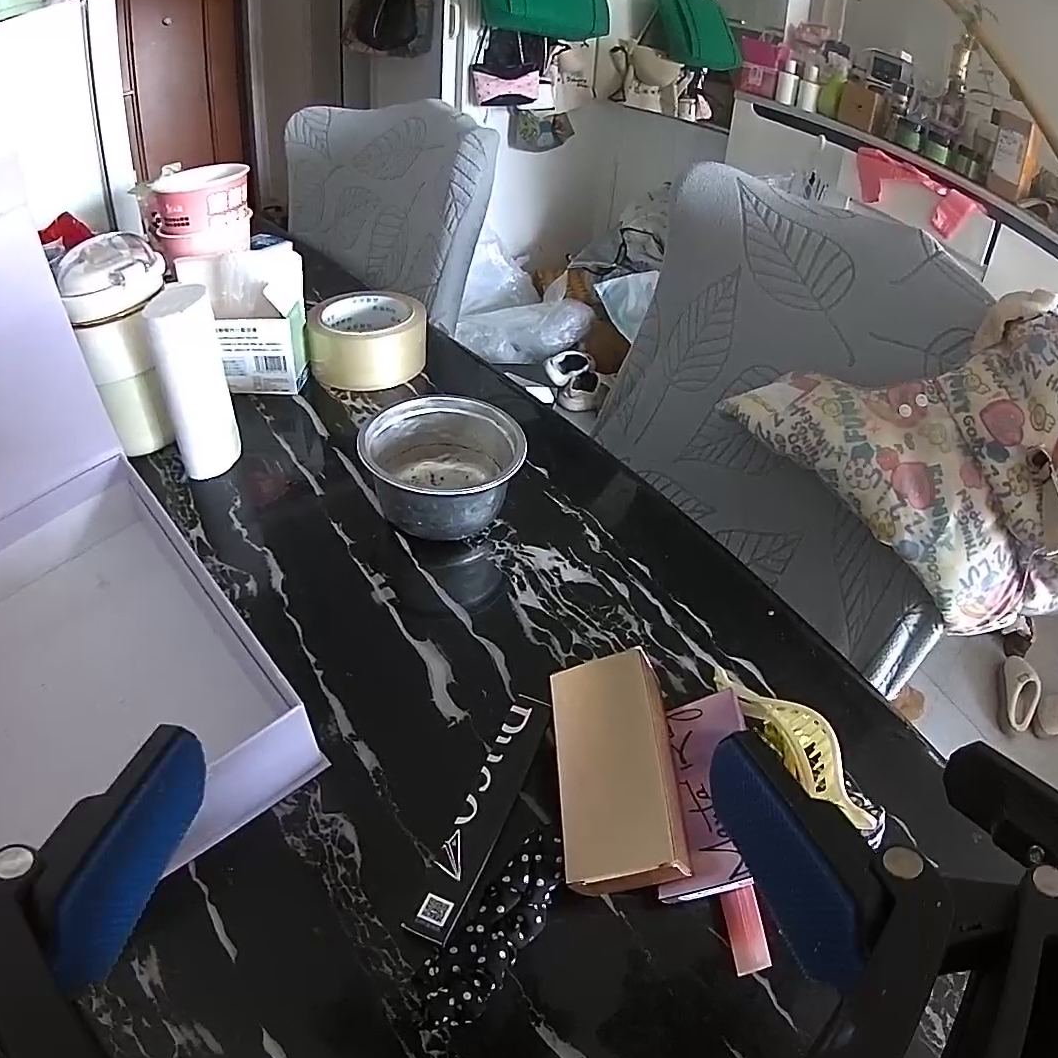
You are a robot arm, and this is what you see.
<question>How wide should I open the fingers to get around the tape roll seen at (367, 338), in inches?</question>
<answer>Roughly 3.9in</answer>
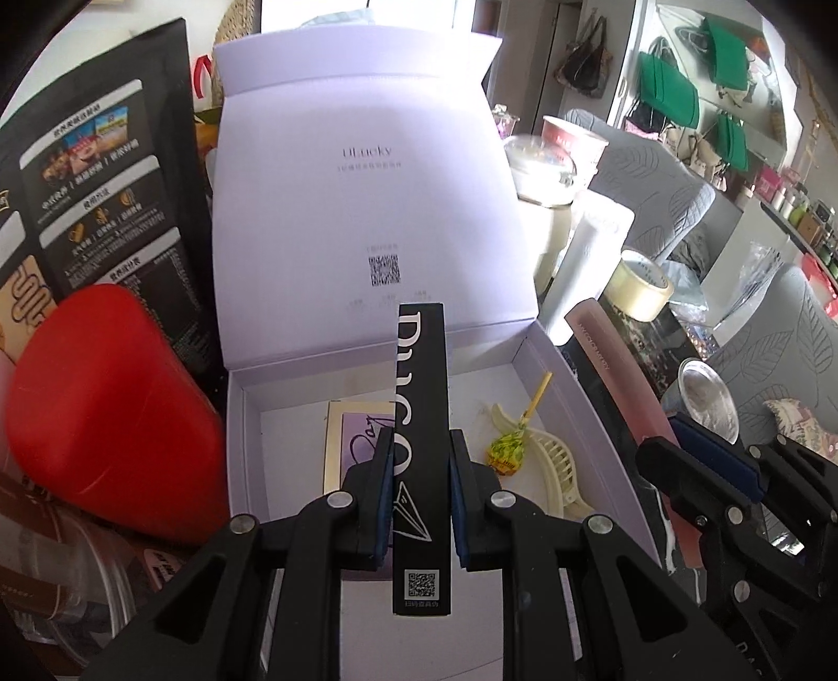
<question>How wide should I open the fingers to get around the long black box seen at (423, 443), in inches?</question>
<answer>Roughly 0.7in</answer>
